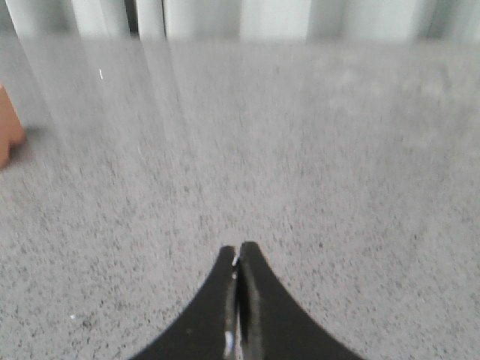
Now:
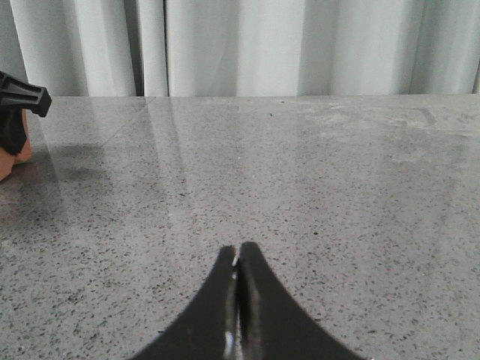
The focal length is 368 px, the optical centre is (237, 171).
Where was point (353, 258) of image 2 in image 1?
[355, 277]
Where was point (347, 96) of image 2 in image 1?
[361, 42]
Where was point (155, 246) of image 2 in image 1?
[163, 259]
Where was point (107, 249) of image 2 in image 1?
[116, 262]
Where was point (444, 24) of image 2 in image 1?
out of view
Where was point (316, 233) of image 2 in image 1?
[321, 245]
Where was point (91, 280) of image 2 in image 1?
[103, 302]
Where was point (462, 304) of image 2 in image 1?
[455, 338]
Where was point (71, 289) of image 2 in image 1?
[85, 313]
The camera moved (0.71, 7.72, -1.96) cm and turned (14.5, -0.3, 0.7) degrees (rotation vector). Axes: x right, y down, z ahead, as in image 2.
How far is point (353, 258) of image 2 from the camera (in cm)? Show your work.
Same point in image 1: (355, 277)
Lens distortion: small
With the camera's turn undone = (355, 277) rotated by (-14.5, 0.3, -0.7) degrees = (373, 387)
Parallax in y = 387 - 258 = 129 px
Pixels from centre = 387 - 171 = 216 px
Depth = (focal length * move down - pixels from centre * move ahead) / parallax = (368 * 7.72 - 216 * (-1.96)) / 129 = (2840.96 - (-423.36)) / 129 = 3264.32 / 129 = 25.3 cm
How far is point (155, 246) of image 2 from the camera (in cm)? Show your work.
Same point in image 1: (163, 259)
Lens distortion: small
With the camera's turn undone = (163, 259) rotated by (-14.5, 0.3, -0.7) degrees = (159, 367)
Parallax in y = 367 - 246 = 121 px
Pixels from centre = 367 - 171 = 196 px
Depth = (focal length * move down - pixels from centre * move ahead) / parallax = (368 * 7.72 - 196 * (-1.96)) / 121 = (2840.96 - (-384.16)) / 121 = 3225.12 / 121 = 26.7 cm
